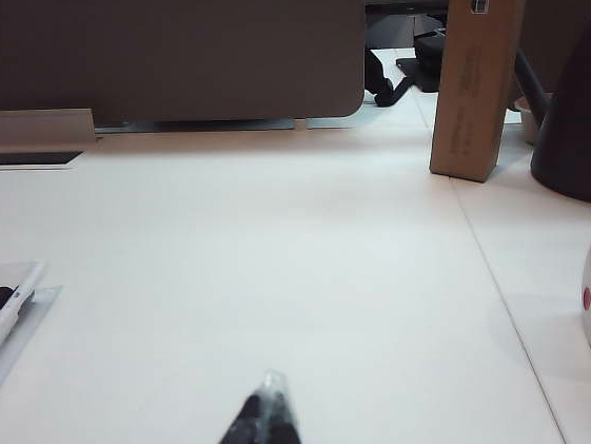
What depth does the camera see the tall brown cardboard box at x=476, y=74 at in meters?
0.516
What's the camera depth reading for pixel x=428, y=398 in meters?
0.291
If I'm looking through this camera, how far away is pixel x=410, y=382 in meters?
0.303
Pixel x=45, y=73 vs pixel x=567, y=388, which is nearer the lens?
pixel x=567, y=388
